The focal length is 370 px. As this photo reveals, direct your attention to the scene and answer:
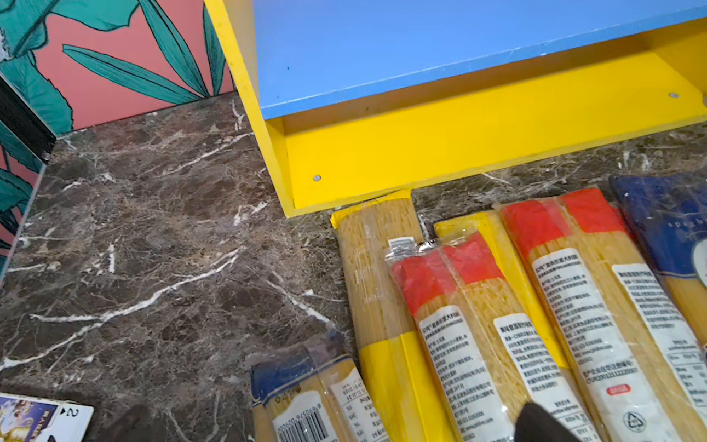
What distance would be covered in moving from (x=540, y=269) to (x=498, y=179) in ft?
0.456

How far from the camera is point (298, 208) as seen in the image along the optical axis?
1.336 ft

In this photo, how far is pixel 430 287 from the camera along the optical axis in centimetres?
29.2

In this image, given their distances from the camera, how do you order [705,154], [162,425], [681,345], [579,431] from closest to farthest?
[579,431] → [681,345] → [162,425] → [705,154]

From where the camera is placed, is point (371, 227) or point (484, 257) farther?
point (371, 227)

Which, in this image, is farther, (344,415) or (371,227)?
(371,227)

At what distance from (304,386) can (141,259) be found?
25.8 centimetres

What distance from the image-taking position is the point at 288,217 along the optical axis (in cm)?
41.2

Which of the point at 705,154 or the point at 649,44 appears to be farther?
the point at 649,44

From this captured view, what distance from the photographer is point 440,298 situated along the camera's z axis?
28.4 cm

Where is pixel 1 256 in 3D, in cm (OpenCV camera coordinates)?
(-47.3, 4.4, 46.7)

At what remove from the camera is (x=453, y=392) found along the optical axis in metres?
0.254

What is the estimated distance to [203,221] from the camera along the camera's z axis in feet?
1.389

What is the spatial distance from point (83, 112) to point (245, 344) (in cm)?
47.7

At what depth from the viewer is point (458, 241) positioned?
1.048ft

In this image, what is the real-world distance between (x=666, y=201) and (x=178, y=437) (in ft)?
1.484

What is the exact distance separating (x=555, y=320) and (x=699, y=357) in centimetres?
8.2

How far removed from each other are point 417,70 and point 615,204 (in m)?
0.224

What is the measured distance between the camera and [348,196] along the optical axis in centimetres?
41.1

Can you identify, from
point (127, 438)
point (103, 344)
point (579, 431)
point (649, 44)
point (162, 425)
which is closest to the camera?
point (127, 438)

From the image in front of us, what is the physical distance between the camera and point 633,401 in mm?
243

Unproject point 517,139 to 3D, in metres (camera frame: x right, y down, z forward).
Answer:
(0.188, -0.088, 0.437)

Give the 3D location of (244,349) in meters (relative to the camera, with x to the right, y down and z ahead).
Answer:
(-0.101, 0.110, 0.335)
